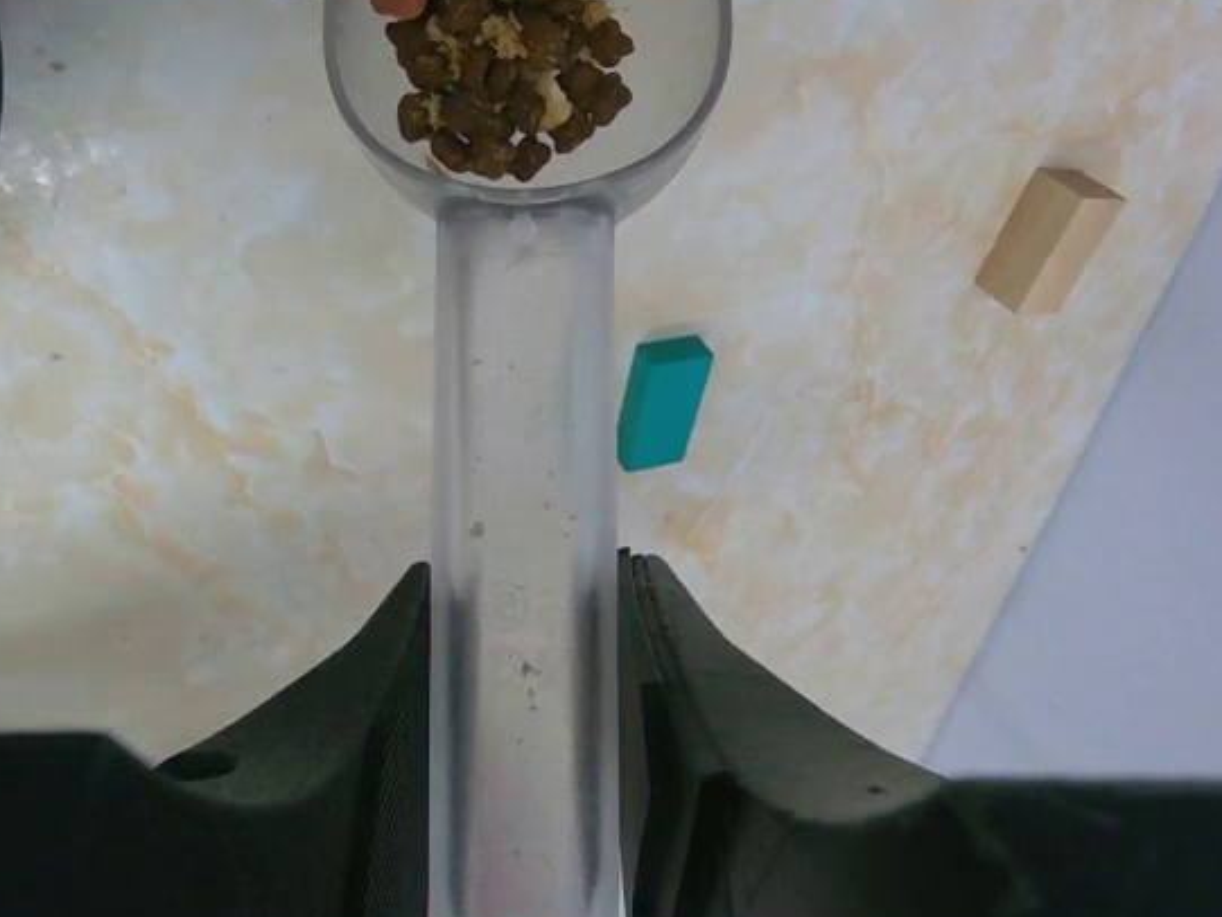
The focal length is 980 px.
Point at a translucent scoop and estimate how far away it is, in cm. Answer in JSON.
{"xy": [520, 414], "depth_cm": 12.4}
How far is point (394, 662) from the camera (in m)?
0.100
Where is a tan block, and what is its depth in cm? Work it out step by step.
Pixel: (1065, 206)
Opposite edges: (1009, 218), (1085, 264)
Apparent size = √((1085 − 1009)² + (264 − 218)²) = 89 px
Actual size ≈ 3.3 cm
Distance from the camera = focal length × actual size / apparent size = 980 × 3.3 / 89 = 36.3 cm
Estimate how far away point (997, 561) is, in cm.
58.7
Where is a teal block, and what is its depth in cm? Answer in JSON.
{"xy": [674, 360], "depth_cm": 33.5}
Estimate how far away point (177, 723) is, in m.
0.371
